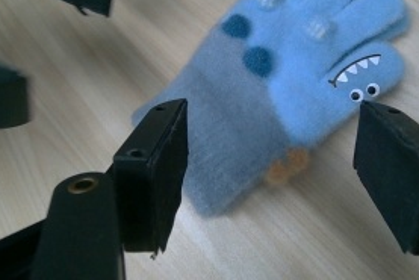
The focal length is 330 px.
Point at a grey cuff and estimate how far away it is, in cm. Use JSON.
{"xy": [222, 116], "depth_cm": 14.6}
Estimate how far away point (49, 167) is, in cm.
18.6
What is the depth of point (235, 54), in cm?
15.1
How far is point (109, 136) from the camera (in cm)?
18.1
